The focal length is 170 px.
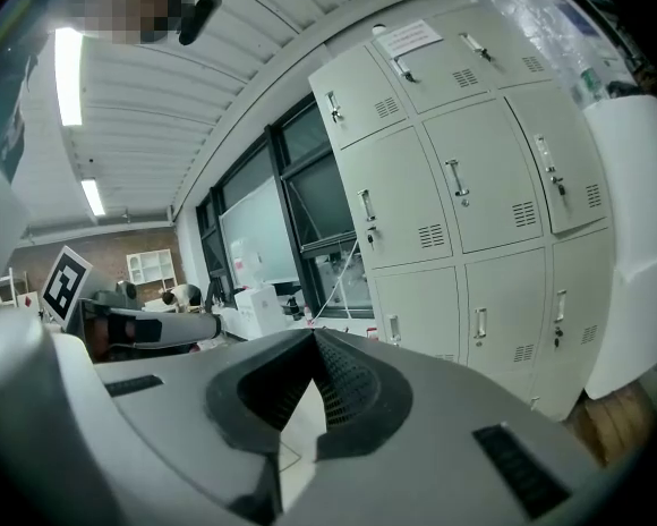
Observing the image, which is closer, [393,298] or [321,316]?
[393,298]

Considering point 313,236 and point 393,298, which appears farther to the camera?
point 313,236

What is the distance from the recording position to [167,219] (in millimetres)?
3235

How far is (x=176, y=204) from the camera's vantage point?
10.065ft

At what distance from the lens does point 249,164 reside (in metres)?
2.104

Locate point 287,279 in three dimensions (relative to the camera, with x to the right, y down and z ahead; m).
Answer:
(-0.507, 0.206, 2.064)

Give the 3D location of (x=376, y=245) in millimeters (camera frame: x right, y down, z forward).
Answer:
(165, -59, 571)

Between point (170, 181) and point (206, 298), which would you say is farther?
point (170, 181)

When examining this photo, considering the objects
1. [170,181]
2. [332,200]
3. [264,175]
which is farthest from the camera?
[170,181]

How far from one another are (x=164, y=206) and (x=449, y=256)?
536.1 centimetres

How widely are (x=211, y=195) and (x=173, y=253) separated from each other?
2.061m

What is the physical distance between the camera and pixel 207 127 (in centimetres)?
151.5

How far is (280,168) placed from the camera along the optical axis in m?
1.642

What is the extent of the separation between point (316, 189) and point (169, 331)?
1.645m

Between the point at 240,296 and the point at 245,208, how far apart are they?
4.707 feet

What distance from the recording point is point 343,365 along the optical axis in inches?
3.23

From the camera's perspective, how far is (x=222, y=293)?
3.333 metres

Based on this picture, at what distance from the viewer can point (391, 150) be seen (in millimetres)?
467

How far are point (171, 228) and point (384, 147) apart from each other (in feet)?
16.664

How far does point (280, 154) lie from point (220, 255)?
2.315 meters

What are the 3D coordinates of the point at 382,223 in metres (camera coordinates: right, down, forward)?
(0.179, -0.127, 0.544)

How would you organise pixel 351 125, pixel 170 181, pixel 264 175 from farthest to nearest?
1. pixel 170 181
2. pixel 264 175
3. pixel 351 125

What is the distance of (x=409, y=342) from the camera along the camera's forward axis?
580mm
